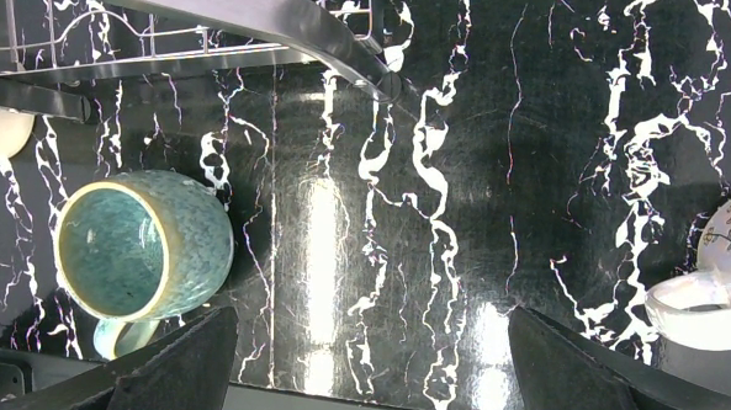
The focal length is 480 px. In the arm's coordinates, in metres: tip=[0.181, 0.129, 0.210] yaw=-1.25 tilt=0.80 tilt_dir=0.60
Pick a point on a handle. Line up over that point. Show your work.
Handle: at (114, 344)
Going straight down, the gripper lands at: (453, 254)
Gap right in the picture ≈ -0.230 m
Gap up in the picture ≈ -0.062 m
Picture right, in the arm's axes = (cos(yaw), sin(yaw)) = (cos(-1.25), sin(-1.25)) = (0.315, -0.949)
Picture up, in the arm's axes = (-sin(yaw), cos(yaw)) = (0.949, 0.315)
Move = gap right × picture right + gap up × picture up = -0.230 × (0.315, -0.949) + (-0.062) × (0.949, 0.315) = (-0.131, 0.199) m
Goal = tip + move = (0.181, 0.129) + (-0.131, 0.199) = (0.050, 0.328) m
Distance to move = √((-0.131)² + 0.199²) = 0.238 m
Lined up before moving (within 0.02 m)? 0.238 ≥ 0.02, so no
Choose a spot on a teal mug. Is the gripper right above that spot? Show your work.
Teal mug: at (143, 238)
Going straight down, the gripper lands at: (453, 254)
Gap right in the picture ≈ -0.243 m
Gap up in the picture ≈ 0.010 m
Picture right, in the arm's axes = (cos(yaw), sin(yaw)) = (cos(-1.25), sin(-1.25)) = (0.315, -0.949)
Picture up, in the arm's axes = (-sin(yaw), cos(yaw)) = (0.949, 0.315)
Move = gap right × picture right + gap up × picture up = -0.243 × (0.315, -0.949) + 0.010 × (0.949, 0.315) = (-0.067, 0.234) m
Goal = tip + move = (0.181, 0.129) + (-0.067, 0.234) = (0.114, 0.363) m
Distance to move = √((-0.067)² + 0.234²) = 0.243 m
Lined up (within 0.02 m)? 0.243 ≥ 0.02, so no
